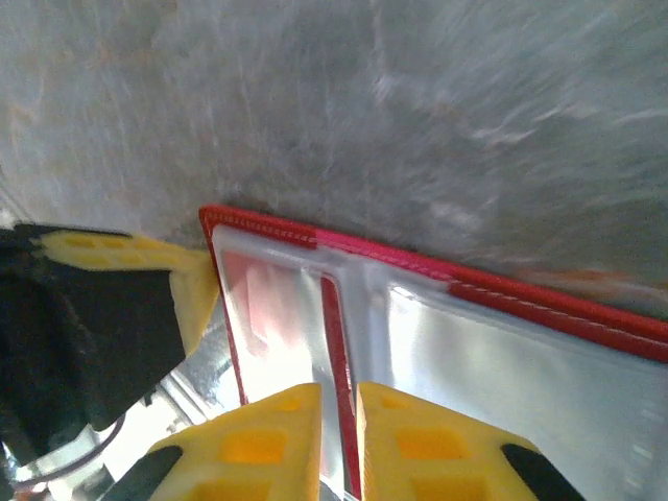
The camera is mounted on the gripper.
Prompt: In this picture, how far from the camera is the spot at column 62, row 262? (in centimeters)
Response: approx. 12.1 cm

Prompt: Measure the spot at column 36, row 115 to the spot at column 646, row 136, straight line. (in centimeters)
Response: approx. 34.5 cm

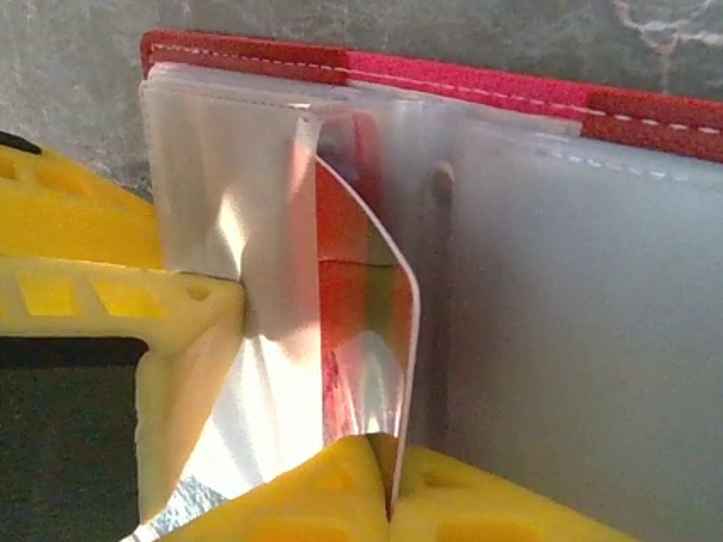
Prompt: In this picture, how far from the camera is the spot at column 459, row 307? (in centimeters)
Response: approx. 9.3 cm

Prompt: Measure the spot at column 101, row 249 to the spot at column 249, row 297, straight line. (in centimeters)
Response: approx. 3.5 cm

